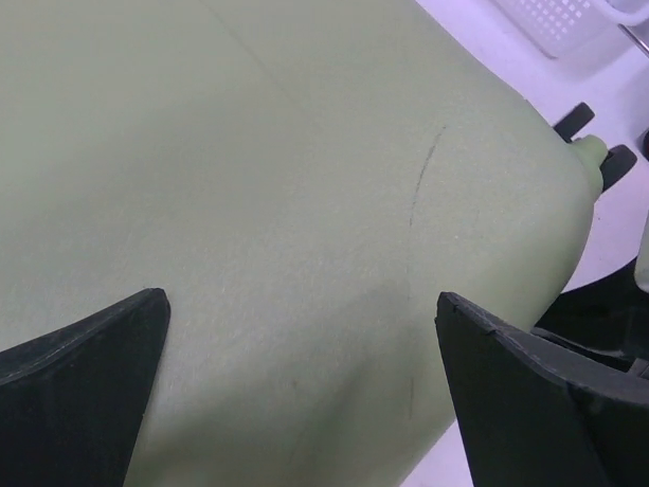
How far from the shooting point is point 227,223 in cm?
17.7

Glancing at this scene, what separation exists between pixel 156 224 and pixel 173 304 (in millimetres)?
32

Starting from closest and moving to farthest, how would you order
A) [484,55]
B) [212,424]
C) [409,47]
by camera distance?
[212,424]
[409,47]
[484,55]

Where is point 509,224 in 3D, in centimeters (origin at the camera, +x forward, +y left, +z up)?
(20.9, -8.4, 0.8)

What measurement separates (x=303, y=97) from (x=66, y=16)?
110 mm

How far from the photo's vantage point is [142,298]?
0.131 m

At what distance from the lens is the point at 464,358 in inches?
4.76

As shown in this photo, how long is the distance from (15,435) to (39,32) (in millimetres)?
185

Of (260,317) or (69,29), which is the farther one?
(69,29)

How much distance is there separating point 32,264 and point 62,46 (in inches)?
3.91

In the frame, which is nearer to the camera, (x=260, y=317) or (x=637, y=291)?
(x=260, y=317)

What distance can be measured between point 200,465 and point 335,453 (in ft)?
0.156

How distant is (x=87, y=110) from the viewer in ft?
0.605

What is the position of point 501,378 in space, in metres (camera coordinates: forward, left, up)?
(0.097, -0.037, -0.029)

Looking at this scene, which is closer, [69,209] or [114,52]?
[69,209]

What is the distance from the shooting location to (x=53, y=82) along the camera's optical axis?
186mm

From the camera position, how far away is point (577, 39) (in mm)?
541

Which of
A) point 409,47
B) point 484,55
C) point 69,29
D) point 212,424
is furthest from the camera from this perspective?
point 484,55

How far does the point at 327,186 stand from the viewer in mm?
194

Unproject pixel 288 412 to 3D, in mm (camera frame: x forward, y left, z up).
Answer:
(157, 13, -59)

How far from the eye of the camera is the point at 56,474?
3.38 inches

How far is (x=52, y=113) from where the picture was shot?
181 millimetres

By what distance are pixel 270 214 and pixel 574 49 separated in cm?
54.4
